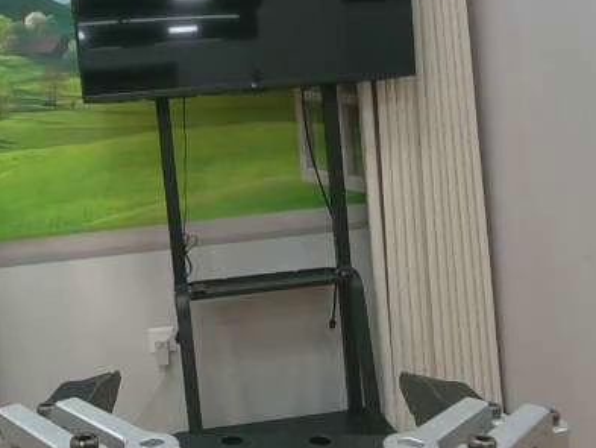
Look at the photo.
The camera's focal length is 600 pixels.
How much distance separates the camera from the point at (279, 307)? I need it in centimetres. Tell me briefly.
Roughly 201 cm.
Please report the distance between the lens and the point at (69, 117). I need it in centimetres. Tell me briefly.
Roughly 186 cm from the viewpoint.
depth from camera for the point at (106, 257)
I need it in centimetres. Tell me briefly.
I'd estimate 191 cm.
what is distance of the point at (304, 350) to the camera
I need it in centimetres. Tell me briefly.
The point at (304, 350) sits about 203 cm away.
How far is the point at (240, 258) from me, looking through this camera? I need it in centimetres. Tell me briefly.
I'd estimate 198 cm.
Can you tell how far the point at (510, 158) is from the camera? I need it in centimetres. Tell me briefly.
Approximately 183 cm.
From this vantage point, how far off is the point at (351, 81)? I need it in centimetres. Tell me briefly.
Estimated at 177 cm.
